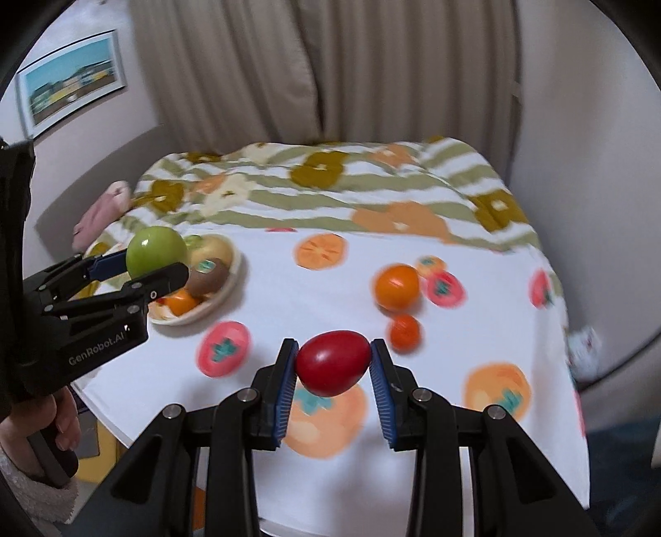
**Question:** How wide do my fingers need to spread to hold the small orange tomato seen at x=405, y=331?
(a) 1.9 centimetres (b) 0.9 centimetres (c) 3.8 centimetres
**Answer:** c

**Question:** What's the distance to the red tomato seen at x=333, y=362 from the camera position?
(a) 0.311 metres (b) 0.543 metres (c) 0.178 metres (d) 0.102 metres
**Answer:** d

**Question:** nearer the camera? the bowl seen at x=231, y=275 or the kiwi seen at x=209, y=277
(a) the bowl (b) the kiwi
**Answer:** b

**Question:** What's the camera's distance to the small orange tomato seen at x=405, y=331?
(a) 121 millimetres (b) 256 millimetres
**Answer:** b

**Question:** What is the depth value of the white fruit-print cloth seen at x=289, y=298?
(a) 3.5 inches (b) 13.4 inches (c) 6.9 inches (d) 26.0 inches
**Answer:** b

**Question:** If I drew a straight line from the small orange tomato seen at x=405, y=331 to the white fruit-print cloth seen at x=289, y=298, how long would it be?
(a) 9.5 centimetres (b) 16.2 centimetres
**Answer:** b

